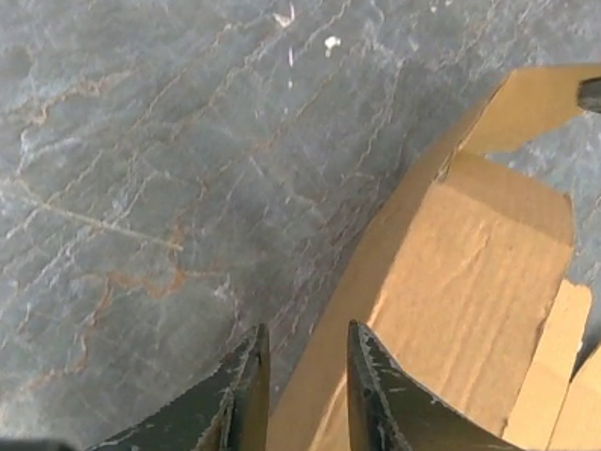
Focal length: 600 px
I need to know: is the surface at 253,133 over 140 millimeters from the camera?
yes
Is the surface at 49,112 further away from the camera than the surface at 401,421?
yes
Let me know the depth of the surface at 456,87.
309 millimeters
What distance is the surface at 137,448 from the camera at?
74 millimeters
Distance of the surface at 495,123 from camera < 440 millimeters?
yes
Depth to the surface at 406,288, please.
176 millimeters
dist the surface at 406,288 to the surface at 456,87?
167 millimeters
The surface at 137,448 to the surface at 401,421, how far?
37 millimeters
